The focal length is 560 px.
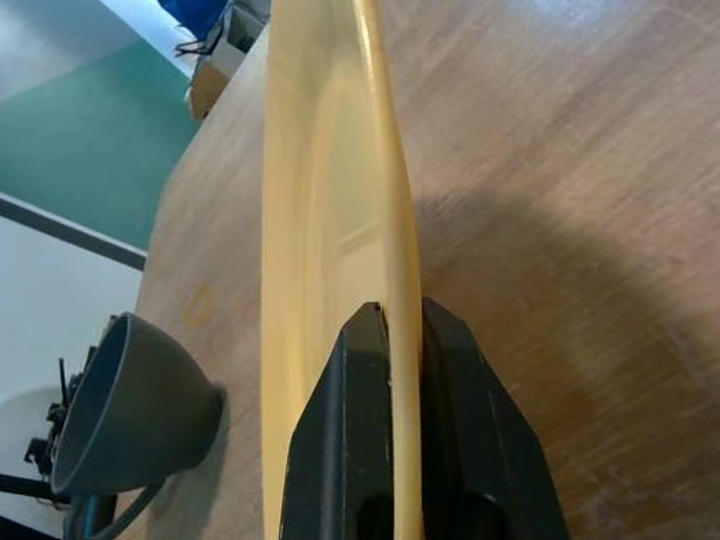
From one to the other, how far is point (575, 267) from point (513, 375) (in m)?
0.036

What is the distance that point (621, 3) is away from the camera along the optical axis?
0.619 feet

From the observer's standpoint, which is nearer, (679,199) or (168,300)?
(679,199)

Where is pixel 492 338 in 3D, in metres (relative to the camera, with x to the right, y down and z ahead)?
(0.041, 0.021, 0.178)

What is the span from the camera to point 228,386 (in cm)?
33.5

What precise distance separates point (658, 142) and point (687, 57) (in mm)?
27

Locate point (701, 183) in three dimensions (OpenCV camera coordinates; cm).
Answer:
(8.4, -2.2, 14.0)

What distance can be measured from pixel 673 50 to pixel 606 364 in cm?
9.5

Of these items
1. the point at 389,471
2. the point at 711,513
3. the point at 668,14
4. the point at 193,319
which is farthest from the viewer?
the point at 193,319

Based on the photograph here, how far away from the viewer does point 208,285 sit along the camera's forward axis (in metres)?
0.434

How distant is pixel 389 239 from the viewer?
0.256 feet

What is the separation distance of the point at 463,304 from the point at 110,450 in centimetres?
18.6

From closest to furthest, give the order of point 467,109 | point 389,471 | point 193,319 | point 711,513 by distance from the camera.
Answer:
point 389,471, point 711,513, point 467,109, point 193,319

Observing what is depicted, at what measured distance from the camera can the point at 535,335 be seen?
16.4 centimetres

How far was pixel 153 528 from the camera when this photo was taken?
34.2cm

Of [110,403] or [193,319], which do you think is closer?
[110,403]

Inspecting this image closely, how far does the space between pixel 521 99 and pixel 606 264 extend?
87 mm

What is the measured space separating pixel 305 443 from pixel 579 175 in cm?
13.8

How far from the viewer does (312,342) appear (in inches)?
7.51

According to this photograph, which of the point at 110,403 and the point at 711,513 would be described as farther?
the point at 110,403

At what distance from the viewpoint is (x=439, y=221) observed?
22.4 centimetres

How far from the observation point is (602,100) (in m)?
0.178

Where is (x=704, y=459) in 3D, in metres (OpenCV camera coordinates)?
(0.069, 0.038, 0.116)
